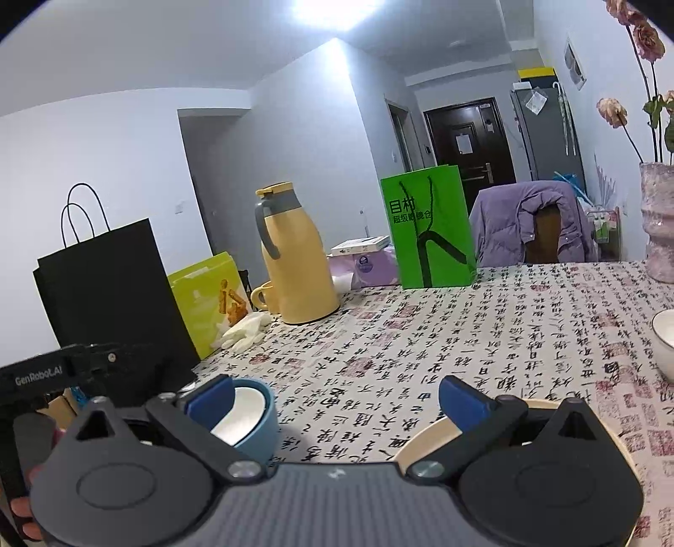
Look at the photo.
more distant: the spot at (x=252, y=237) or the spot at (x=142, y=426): spot at (x=252, y=237)
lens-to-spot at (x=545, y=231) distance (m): 1.07
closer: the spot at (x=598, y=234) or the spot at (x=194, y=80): spot at (x=598, y=234)
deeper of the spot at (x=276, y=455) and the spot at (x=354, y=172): spot at (x=354, y=172)
